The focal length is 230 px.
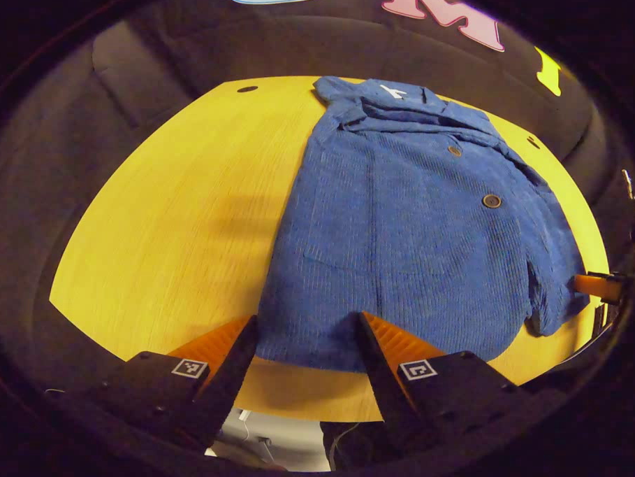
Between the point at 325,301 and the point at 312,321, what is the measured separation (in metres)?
0.018

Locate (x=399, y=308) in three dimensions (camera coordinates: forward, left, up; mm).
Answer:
(149, -61, -58)

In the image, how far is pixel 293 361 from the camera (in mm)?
129

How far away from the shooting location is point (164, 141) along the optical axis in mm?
309

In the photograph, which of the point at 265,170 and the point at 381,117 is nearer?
the point at 265,170

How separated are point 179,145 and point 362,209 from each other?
32.4cm

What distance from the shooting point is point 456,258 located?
16.6 centimetres

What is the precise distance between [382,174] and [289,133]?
0.153 metres

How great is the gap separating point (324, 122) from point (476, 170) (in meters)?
0.217

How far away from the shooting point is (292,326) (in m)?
0.141

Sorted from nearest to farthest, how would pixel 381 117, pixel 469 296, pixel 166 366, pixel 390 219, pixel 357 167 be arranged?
pixel 166 366 → pixel 469 296 → pixel 390 219 → pixel 357 167 → pixel 381 117

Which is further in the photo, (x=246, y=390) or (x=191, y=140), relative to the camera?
(x=191, y=140)

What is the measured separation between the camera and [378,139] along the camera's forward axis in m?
0.249

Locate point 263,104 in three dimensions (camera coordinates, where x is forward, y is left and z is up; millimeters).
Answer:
(353, 101, 298)

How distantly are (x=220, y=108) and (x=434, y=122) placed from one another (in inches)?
16.53

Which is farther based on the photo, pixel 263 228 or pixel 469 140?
pixel 469 140

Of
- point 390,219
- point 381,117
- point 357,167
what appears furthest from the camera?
point 381,117

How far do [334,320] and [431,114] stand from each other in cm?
37.7

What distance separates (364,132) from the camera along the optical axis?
25.9 cm

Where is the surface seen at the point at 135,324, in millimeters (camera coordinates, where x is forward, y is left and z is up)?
(146, 176, -94)

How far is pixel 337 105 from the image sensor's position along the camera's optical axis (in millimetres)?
296

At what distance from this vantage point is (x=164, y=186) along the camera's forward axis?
23.9 centimetres

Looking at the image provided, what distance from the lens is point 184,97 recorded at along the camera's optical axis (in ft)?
1.748
